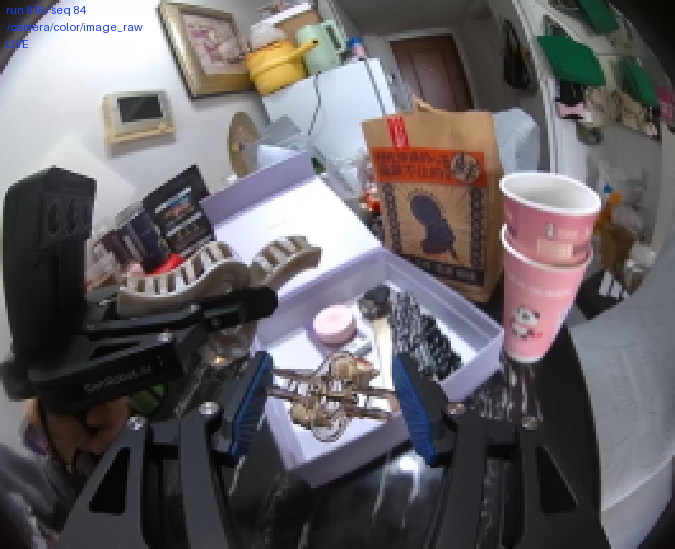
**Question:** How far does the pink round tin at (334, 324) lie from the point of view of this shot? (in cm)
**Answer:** 30.1

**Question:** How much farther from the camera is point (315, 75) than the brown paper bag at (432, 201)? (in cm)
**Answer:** 55.4

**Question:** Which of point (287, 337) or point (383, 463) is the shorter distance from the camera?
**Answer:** point (383, 463)

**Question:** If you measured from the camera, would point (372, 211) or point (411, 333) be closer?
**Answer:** point (411, 333)

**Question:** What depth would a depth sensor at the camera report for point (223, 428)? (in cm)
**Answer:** 6.5

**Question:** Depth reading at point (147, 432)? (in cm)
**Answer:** 5.4

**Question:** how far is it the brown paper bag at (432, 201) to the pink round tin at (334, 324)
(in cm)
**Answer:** 18.3

